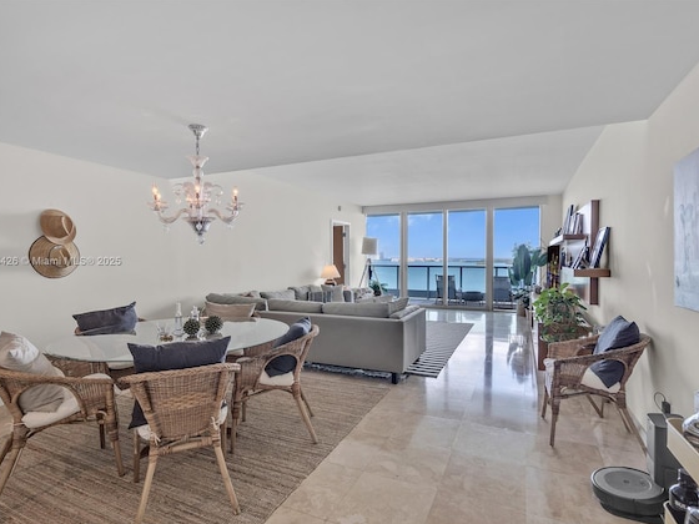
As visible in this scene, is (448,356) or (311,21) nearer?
(311,21)

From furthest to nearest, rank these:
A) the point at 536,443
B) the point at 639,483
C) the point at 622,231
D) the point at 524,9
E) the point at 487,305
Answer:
the point at 487,305, the point at 622,231, the point at 536,443, the point at 639,483, the point at 524,9

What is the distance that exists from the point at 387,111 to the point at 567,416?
282cm

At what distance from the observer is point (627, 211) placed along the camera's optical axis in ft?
9.84

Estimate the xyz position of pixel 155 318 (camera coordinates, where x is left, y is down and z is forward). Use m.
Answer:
(2.27, 0.67, 4.50)

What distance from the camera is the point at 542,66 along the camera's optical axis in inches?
74.7

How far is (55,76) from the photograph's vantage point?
206 cm

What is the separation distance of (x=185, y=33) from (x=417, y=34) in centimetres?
100

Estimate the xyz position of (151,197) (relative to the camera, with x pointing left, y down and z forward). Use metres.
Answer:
(2.30, -0.75, 4.47)

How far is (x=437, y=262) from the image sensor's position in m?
9.59

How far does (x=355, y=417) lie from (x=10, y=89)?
3161 mm

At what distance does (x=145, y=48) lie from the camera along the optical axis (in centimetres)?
176

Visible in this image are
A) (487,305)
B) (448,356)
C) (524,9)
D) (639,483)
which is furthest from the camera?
(487,305)

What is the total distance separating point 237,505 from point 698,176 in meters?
2.88

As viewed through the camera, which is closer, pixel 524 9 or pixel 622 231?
pixel 524 9

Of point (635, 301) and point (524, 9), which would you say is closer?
point (524, 9)

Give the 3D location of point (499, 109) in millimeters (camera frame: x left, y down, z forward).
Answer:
(-997, -1011, 2465)

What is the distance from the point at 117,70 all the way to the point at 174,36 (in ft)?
1.76

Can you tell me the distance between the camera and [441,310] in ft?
29.9

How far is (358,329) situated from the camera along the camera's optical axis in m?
4.05

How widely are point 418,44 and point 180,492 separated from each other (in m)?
2.68

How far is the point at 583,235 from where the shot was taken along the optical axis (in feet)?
13.8

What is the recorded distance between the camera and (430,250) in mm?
9705
